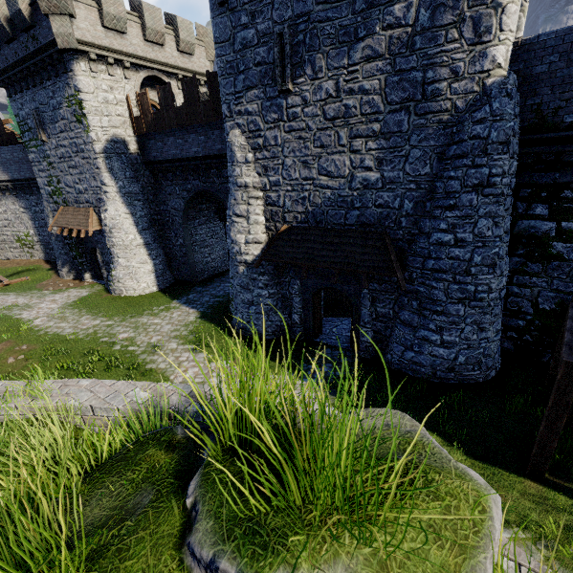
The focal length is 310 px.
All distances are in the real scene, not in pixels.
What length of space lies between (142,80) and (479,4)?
804 inches

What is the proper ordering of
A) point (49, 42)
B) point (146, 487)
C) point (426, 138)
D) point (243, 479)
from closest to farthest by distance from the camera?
point (243, 479) → point (146, 487) → point (426, 138) → point (49, 42)

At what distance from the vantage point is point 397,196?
1023 cm

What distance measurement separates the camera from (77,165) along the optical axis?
2008cm

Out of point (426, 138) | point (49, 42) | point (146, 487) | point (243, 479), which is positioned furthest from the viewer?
point (49, 42)

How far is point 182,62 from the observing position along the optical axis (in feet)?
70.9

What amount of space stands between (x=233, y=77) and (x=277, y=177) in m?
4.05

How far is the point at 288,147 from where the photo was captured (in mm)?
11762

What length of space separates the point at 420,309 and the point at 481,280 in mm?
2105

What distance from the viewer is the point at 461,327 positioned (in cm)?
971

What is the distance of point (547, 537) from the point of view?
5.91 m

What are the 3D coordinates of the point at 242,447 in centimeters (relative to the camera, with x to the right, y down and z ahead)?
(-31, 114, 215)

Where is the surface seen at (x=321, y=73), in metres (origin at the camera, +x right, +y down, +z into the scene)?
(1.18, -7.03, 10.24)

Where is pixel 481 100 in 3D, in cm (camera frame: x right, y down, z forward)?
(524, -497, 826)

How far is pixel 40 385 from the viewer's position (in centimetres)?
438

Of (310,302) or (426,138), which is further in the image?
(310,302)

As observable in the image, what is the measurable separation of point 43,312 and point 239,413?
74.9 feet

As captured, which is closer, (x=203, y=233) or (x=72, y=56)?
(x=72, y=56)

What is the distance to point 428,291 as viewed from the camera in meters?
10.1

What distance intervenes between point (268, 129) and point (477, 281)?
362 inches

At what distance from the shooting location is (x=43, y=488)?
8.39 ft

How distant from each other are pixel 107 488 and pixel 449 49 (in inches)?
452

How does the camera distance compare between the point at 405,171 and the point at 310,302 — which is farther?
the point at 310,302
